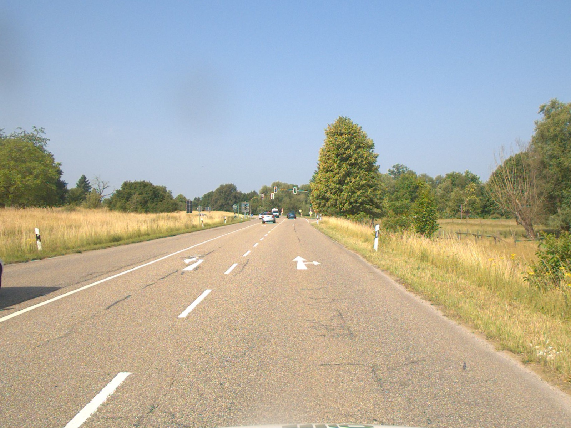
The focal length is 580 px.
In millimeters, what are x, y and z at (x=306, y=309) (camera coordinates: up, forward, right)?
(-1428, 9086, 325)

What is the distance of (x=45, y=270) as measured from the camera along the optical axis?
15.6 meters

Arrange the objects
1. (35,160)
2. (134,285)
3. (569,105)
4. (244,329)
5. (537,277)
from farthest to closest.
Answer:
(569,105), (35,160), (134,285), (537,277), (244,329)

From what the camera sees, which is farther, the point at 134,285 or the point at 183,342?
the point at 134,285

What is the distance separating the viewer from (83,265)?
671 inches

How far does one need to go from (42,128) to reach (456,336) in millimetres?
78170

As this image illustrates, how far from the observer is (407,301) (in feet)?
32.3

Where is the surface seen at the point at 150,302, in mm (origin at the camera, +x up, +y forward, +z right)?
(-1415, 9699, -2261)

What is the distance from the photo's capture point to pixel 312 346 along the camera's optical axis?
6604 millimetres

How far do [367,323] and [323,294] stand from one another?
9.40 ft

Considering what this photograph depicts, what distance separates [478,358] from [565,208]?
7449 cm

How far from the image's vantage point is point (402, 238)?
85.0 feet

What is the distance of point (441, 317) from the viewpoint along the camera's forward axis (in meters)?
8.39

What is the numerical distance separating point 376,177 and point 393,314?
70324 mm

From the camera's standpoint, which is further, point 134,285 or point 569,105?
point 569,105

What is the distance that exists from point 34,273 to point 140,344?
9.25 metres

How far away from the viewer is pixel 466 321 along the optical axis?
8100mm

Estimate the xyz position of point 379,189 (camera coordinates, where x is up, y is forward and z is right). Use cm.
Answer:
(321, 7792, 1280)

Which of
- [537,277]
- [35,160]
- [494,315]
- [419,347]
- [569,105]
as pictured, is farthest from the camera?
[569,105]

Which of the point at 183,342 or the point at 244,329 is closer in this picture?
the point at 183,342

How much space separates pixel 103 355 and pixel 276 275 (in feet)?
26.5

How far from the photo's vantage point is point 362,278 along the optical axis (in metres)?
13.3

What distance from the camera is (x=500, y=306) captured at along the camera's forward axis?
30.0ft
